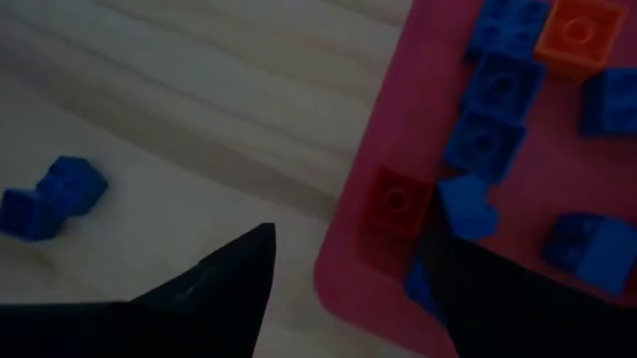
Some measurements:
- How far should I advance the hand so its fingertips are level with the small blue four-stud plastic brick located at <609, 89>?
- 3 inches.
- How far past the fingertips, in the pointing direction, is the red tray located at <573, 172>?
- 3 inches.
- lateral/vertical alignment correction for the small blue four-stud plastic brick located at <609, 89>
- Right by 5 inches, up by 2 inches.
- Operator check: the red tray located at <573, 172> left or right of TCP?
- Right.
